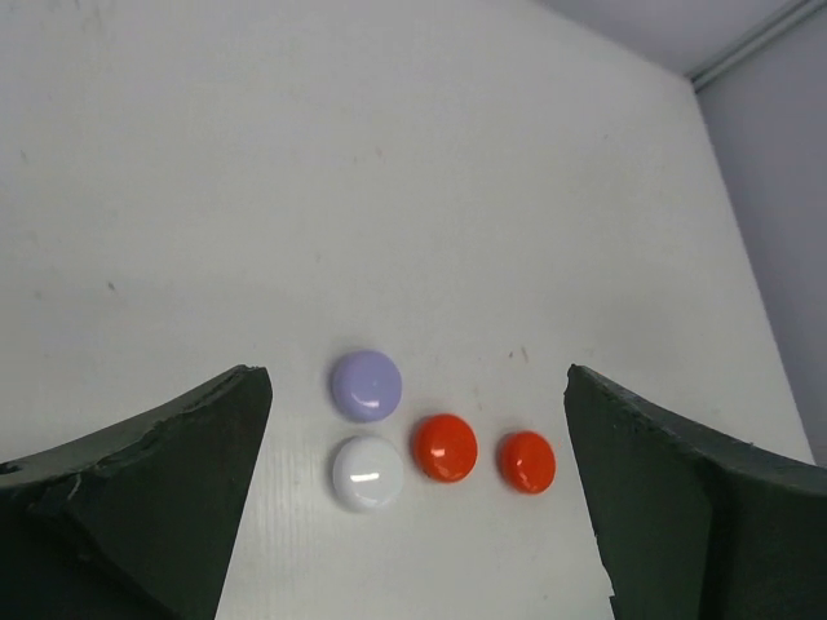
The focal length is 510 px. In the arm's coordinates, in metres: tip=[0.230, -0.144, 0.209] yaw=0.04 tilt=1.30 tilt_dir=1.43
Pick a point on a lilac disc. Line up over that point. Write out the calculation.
Lilac disc: pixel (366, 384)
Going straight down, the gripper lands at: (243, 443)
Gap right in the picture ≈ 0.072 m
Gap up in the picture ≈ 0.042 m
Picture right, in the arm's axes = (cos(yaw), sin(yaw)) = (cos(0.04), sin(0.04)) = (0.999, 0.040)
Picture up, in the arm's axes = (-sin(yaw), cos(yaw)) = (-0.040, 0.999)
Move = gap right × picture right + gap up × picture up = 0.072 × (0.999, 0.040) + 0.042 × (-0.040, 0.999) = (0.070, 0.045) m
New position = tip + move = (0.230, -0.144) + (0.070, 0.045) = (0.300, -0.099) m
Length of the move = √(0.070² + 0.045²) = 0.083 m
Lined up before the move (within 0.02 m)? 0.083 ≥ 0.02, so no
